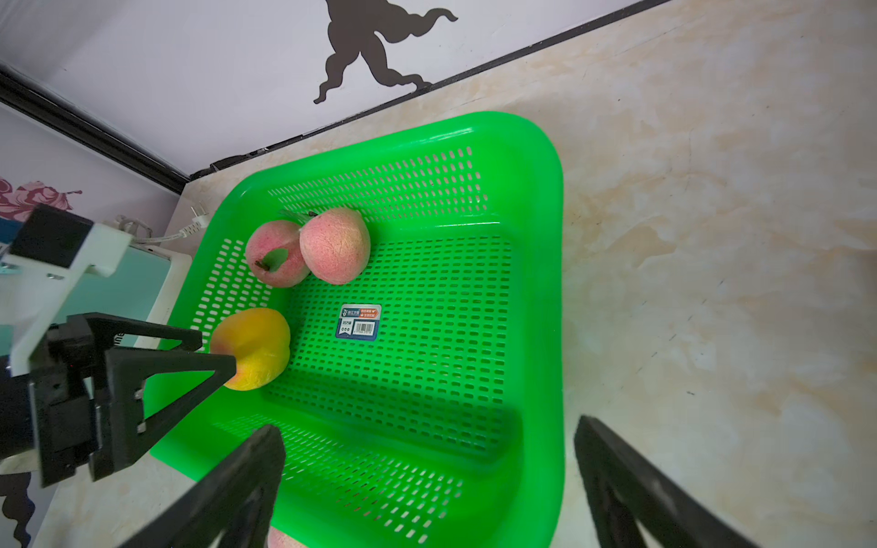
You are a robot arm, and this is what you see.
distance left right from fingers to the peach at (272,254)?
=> left: 0.172 m
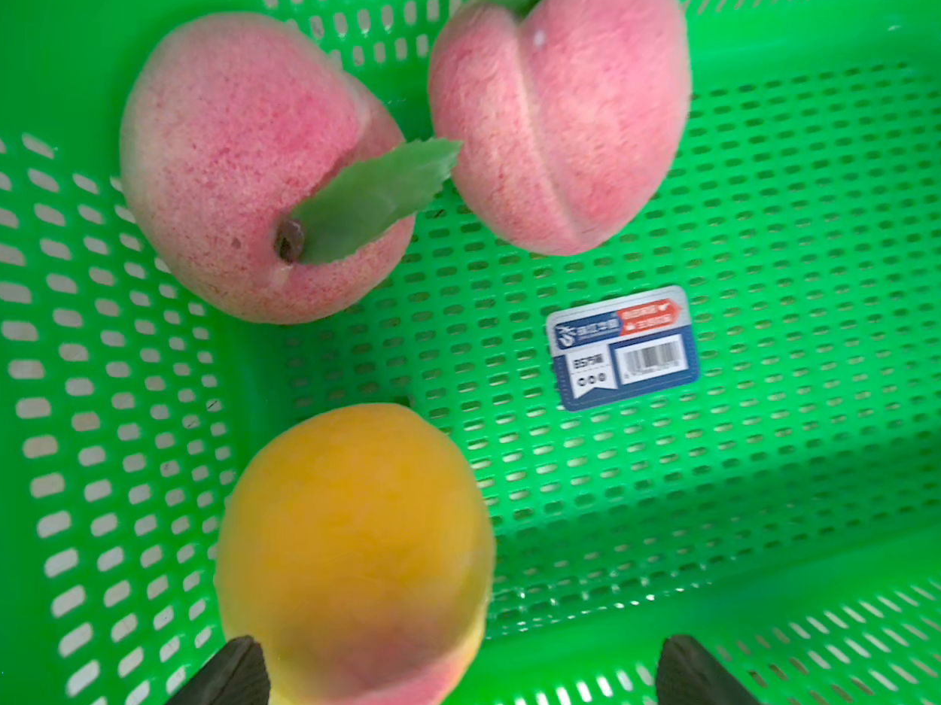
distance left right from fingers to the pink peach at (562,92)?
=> right: 0.025 m
